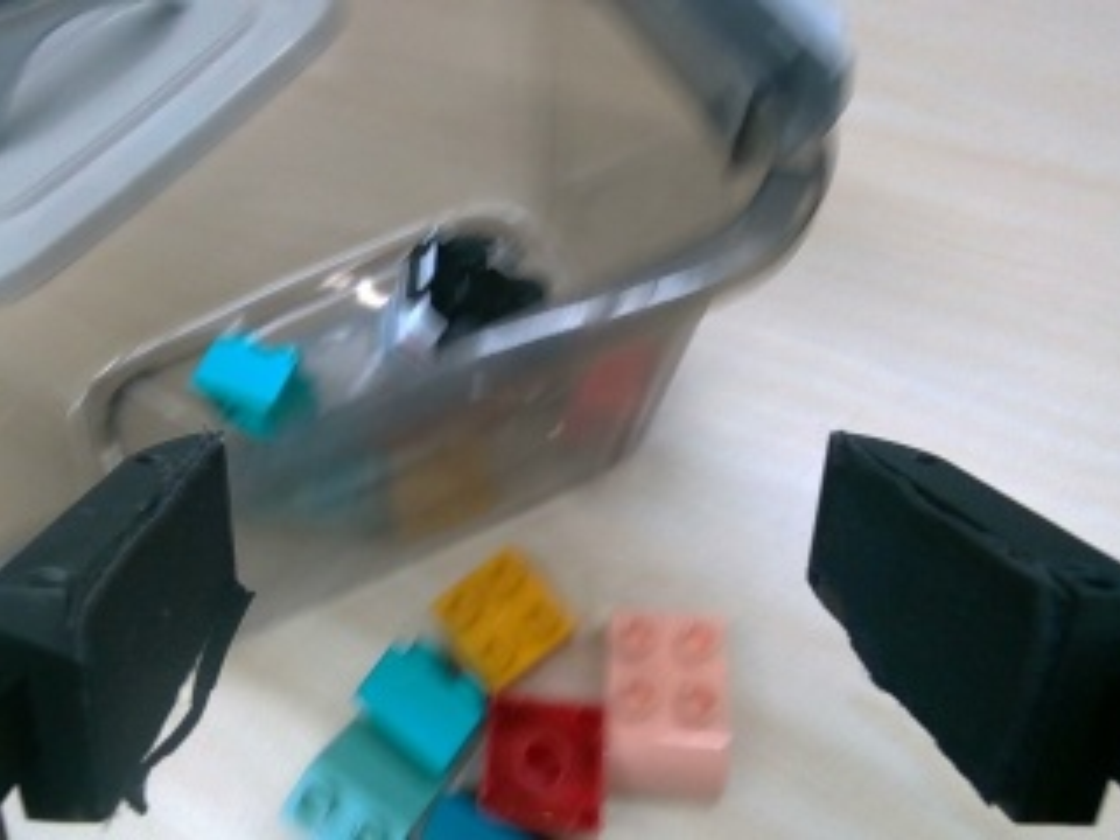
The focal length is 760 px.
To fit around the yellow brick near column 505, row 617, the fingers should spread 0.034 m.
Measured in 3D, the distance from the pink brick near column 666, row 680 to the red brick near column 540, row 764 is 0.041 m.
